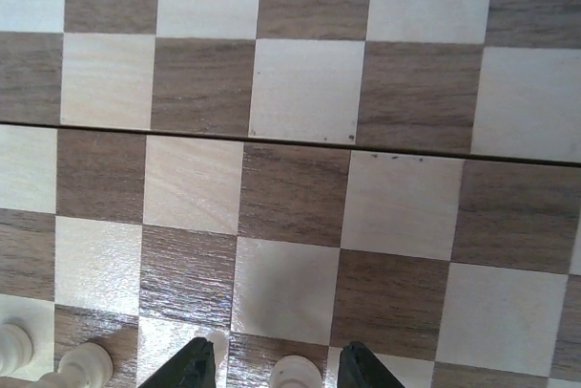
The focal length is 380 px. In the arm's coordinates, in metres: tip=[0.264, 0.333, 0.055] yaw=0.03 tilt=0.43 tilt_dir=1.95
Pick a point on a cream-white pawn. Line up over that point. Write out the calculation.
Cream-white pawn: at (86, 367)
Going straight down, the gripper lands at: (290, 331)
Offset right in the picture ≈ -0.062 m
Offset up in the picture ≈ -0.011 m
Picture right, in the arm's axes = (cos(yaw), sin(yaw)) = (cos(0.03), sin(0.03)) = (1.000, 0.030)
Picture up, in the arm's axes = (-sin(yaw), cos(yaw)) = (-0.030, 1.000)
Move = offset right × picture right + offset up × picture up = -0.062 × (1.000, 0.030) + (-0.011) × (-0.030, 1.000) = (-0.062, -0.013) m
Target = tip + move = (0.264, 0.333) + (-0.062, -0.013) = (0.202, 0.320) m
Length of the move = √((-0.062)² + (-0.013)²) = 0.063 m
Lined up already (within 0.02 m)? 0.063 ≥ 0.02, so no
